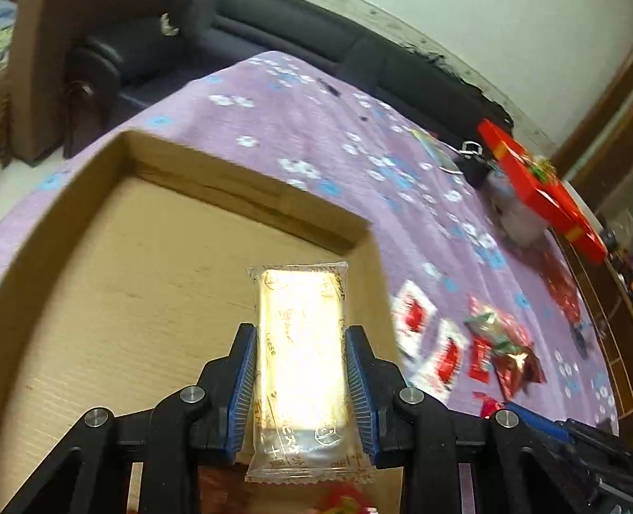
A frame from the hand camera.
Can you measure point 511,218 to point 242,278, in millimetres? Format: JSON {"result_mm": 548}
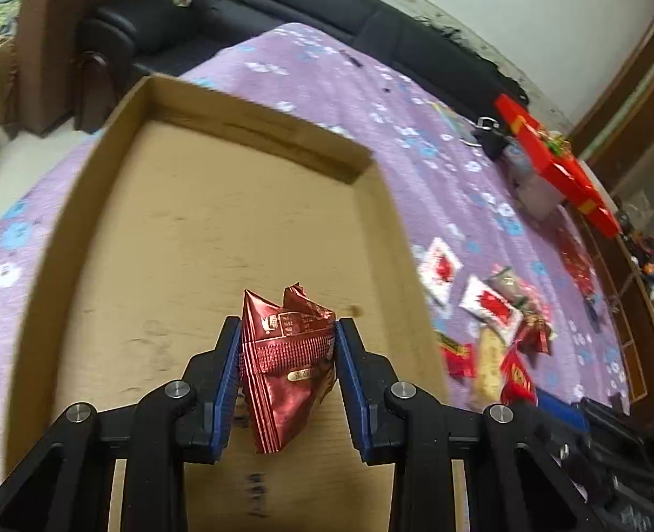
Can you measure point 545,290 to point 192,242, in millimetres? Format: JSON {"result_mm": 442}
